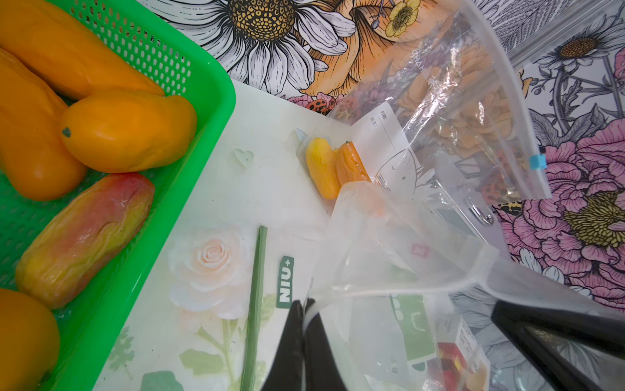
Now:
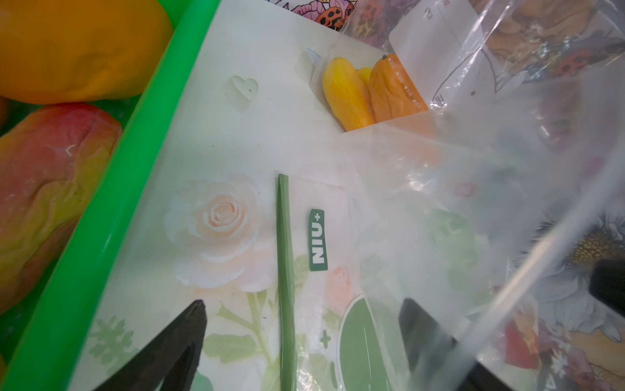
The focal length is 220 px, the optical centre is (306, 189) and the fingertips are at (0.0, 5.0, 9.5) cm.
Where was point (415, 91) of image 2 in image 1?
[363, 168]
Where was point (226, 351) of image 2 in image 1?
[198, 365]
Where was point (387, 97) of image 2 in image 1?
[345, 170]
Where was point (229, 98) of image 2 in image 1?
[230, 165]
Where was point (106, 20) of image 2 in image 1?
[160, 127]
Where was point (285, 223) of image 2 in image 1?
[260, 265]
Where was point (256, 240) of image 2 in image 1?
[235, 277]
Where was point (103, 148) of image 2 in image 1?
[142, 202]
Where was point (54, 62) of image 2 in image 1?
[128, 153]
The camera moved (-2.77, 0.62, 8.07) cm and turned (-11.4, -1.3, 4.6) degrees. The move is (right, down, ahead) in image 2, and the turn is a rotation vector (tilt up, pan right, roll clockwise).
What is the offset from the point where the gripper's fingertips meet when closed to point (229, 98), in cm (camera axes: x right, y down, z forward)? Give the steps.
In image 1: (230, 165)
Lens distortion: small, but non-square pixels can throw off triangulation
Depth ~ 26.1 cm
Right of the camera ~ -9.1 cm
Down from the camera ~ -10.1 cm
From the fingertips = (right, down, depth) - fingertips = (-9.1, -10.1, 26.1) - (0.0, 5.0, 9.5) = (-9.1, -15.1, 16.6) cm
Is that point where the fingertips would close? no
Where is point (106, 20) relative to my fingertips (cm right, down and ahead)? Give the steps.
In image 1: (160, 127)
Lens distortion: small
Without the rotation = (160, 127) rotated by (11.4, 1.3, -4.6) degrees = (150, 91)
Shift in y = 91 - 20 = 71 px
Pixels from centre = 91 - 189 = -98 px
Depth = (focal length * move down - pixels from centre * move ahead) / shift = (220 * 0.62 - (-98) * 8.07) / 71 = (136.4 - (-790.86)) / 71 = 927.26 / 71 = 13.1 cm
Right of the camera ~ -11.9 cm
Down from the camera ~ -9.5 cm
From the fingertips = (right, down, depth) - fingertips = (-11.9, -9.5, 13.1) - (0.0, 5.0, 9.5) = (-11.9, -14.5, 3.6) cm
Is that point where the fingertips would close? no
